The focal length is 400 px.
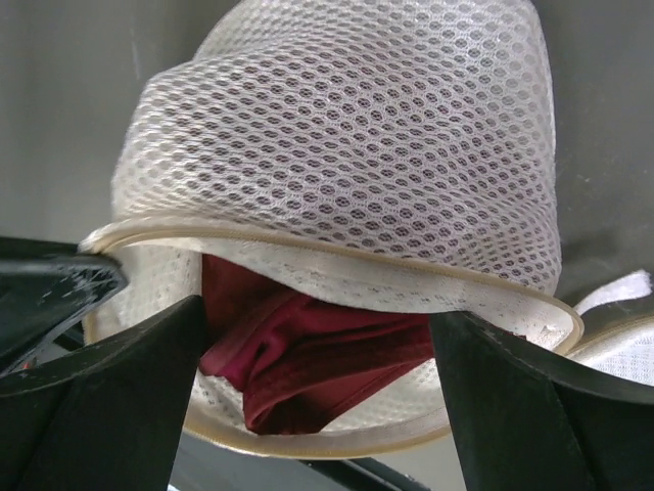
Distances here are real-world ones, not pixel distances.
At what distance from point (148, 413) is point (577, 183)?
0.17m

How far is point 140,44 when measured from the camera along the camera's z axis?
7.20 inches

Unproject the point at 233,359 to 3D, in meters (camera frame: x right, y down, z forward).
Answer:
(-0.034, 0.040, 0.145)

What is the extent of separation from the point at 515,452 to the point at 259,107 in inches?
4.30

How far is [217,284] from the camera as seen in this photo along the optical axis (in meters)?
0.14

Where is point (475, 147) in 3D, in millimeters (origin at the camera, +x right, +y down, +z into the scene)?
(48, -33, 129)

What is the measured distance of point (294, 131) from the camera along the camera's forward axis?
4.63 inches

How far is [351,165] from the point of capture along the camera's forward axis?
0.12m

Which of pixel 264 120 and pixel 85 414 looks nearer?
pixel 85 414

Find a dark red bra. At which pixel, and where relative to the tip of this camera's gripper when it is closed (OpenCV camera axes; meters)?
(308, 364), offset (-0.003, 0.020, -0.008)

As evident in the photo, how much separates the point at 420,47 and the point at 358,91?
0.03 metres

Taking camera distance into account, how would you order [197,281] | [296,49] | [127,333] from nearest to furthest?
1. [127,333]
2. [296,49]
3. [197,281]

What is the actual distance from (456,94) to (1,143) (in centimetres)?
25.9

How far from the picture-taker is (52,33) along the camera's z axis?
19.3 centimetres

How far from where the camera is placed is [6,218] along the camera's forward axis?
26.5cm

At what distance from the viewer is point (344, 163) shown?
118mm

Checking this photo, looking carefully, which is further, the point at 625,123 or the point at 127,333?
the point at 625,123

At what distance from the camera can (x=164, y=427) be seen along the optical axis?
0.357 ft
